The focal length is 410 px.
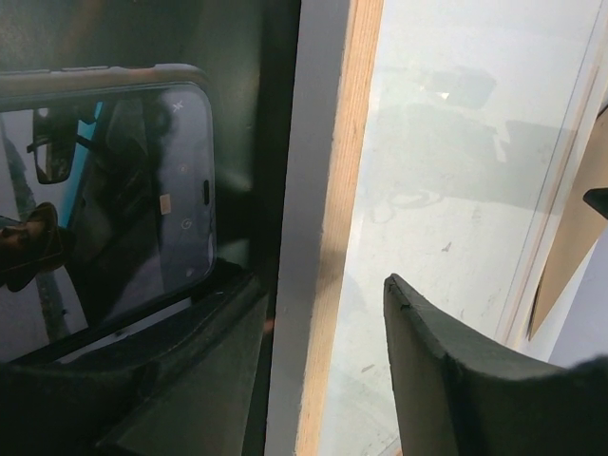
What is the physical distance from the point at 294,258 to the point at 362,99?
2.52 inches

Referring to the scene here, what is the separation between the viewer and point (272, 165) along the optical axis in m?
0.143

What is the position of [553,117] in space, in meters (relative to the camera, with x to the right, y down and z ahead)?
(0.203, -0.090, 0.319)

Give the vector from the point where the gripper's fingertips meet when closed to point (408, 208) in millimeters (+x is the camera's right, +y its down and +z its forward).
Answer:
(50, -29, 66)

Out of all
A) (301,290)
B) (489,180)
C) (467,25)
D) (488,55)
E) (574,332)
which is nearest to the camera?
(301,290)

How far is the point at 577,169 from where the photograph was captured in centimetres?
41.4

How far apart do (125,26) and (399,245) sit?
0.540 ft

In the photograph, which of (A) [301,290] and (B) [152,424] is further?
(A) [301,290]

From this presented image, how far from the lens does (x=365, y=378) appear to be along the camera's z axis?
24.8 cm

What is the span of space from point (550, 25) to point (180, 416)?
0.307 meters

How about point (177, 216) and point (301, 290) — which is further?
point (301, 290)

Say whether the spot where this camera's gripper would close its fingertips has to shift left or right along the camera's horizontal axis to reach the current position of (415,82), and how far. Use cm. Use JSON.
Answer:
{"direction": "right", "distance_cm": 4.4}

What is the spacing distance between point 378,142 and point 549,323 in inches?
24.99

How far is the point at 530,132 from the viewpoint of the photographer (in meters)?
0.296

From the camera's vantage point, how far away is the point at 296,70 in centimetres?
13.9

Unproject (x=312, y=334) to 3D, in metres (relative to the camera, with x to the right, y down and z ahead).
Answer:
(0.004, 0.044, 0.168)

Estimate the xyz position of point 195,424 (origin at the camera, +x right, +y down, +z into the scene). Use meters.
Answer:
(-0.022, 0.040, 0.084)

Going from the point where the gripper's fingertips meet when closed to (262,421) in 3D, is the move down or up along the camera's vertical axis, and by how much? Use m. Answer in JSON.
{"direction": "down", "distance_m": 0.071}

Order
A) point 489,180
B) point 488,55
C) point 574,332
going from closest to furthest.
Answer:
point 488,55 < point 489,180 < point 574,332

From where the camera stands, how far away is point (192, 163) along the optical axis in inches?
4.84

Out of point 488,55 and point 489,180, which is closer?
point 488,55

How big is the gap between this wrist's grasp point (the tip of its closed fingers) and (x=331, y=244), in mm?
16

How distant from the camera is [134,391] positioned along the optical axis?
0.060m

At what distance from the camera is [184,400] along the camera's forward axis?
3.11 inches

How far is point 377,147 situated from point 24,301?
0.136m

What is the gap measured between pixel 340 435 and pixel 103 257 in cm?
20.0

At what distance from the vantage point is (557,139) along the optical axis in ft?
1.138
